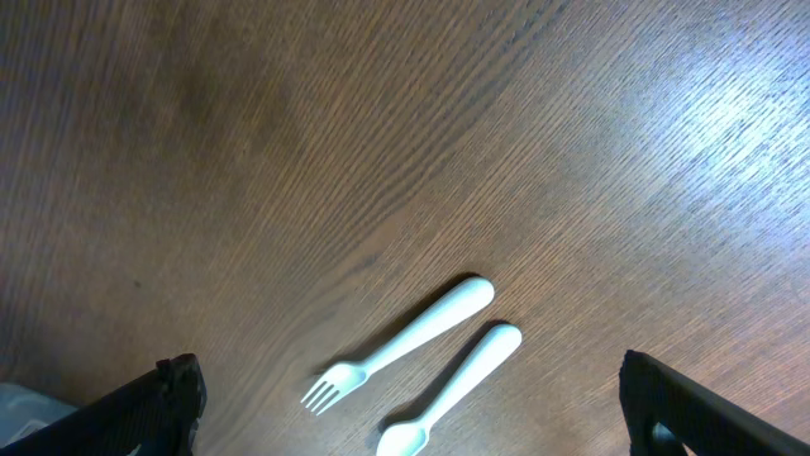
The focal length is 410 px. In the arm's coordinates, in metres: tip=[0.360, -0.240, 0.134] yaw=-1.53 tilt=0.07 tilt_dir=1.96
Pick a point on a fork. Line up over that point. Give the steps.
Fork: pixel (468, 298)
Where the gripper would land: (419, 177)
Offset right in the picture ≈ 0.031 m
Offset up in the picture ≈ -0.073 m
Picture right, in the arm's axes = (cos(yaw), sin(yaw)) = (cos(-1.53), sin(-1.53)) = (0.041, -0.999)
Picture up, in the arm's axes = (-sin(yaw), cos(yaw)) = (0.999, 0.041)
Move = offset right × picture right + offset up × picture up = 0.031 × (0.041, -0.999) + (-0.073) × (0.999, 0.041) = (-0.072, -0.034) m
Target = tip + move = (0.360, -0.240) + (-0.072, -0.034) = (0.288, -0.274) m
Length of the move = √((-0.072)² + (-0.034)²) = 0.080 m
Lined up already (within 0.02 m)? 0.080 ≥ 0.02, so no
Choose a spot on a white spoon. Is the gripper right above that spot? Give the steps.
White spoon: pixel (499, 340)
Where the gripper would land: (419, 177)
Offset right in the picture ≈ 0.054 m
Offset up in the picture ≈ -0.106 m
Picture right, in the arm's axes = (cos(yaw), sin(yaw)) = (cos(-1.53), sin(-1.53)) = (0.041, -0.999)
Picture up, in the arm's axes = (-sin(yaw), cos(yaw)) = (0.999, 0.041)
Move = offset right × picture right + offset up × picture up = 0.054 × (0.041, -0.999) + (-0.106) × (0.999, 0.041) = (-0.104, -0.058) m
Target = tip + move = (0.360, -0.240) + (-0.104, -0.058) = (0.256, -0.298) m
Length of the move = √((-0.104)² + (-0.058)²) = 0.119 m
Lined up (within 0.02 m)? 0.119 ≥ 0.02, so no
